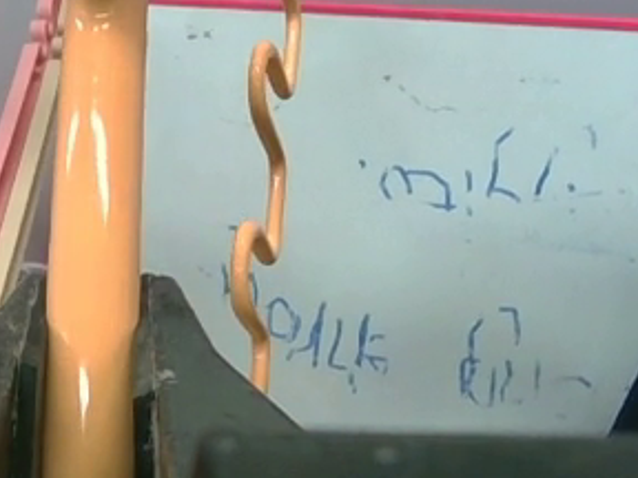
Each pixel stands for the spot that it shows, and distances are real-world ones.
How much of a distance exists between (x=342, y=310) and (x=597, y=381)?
0.480 ft

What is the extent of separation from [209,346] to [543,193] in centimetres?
46.7

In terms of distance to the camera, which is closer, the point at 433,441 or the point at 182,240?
the point at 433,441

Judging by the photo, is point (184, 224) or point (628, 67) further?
point (184, 224)

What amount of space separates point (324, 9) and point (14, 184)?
0.31 metres

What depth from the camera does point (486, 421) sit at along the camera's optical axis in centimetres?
60.0

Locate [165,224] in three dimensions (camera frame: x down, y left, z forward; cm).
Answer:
(-0.9, 10.0, 61.0)

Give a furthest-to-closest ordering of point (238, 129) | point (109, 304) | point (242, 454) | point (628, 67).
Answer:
point (238, 129), point (628, 67), point (109, 304), point (242, 454)

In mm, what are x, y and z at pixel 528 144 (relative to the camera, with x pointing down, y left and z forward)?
(-52, -111, 549)

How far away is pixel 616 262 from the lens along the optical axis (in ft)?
1.83

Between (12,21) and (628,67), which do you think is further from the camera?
(12,21)

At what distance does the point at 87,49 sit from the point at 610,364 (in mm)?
496

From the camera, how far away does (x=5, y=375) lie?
0.312 feet

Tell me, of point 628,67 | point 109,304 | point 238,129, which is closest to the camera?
point 109,304

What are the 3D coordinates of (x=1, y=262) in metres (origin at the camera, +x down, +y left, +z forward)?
(0.007, 0.095, 0.277)

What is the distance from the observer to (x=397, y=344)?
59.8 cm

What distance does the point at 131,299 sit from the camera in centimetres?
11.6

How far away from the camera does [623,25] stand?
0.53 metres

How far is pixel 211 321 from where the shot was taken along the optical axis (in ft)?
2.04

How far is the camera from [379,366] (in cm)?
60.5

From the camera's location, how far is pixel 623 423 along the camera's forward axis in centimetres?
50.1

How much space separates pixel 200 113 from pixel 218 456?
557 millimetres

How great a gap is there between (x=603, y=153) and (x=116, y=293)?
46.4 centimetres
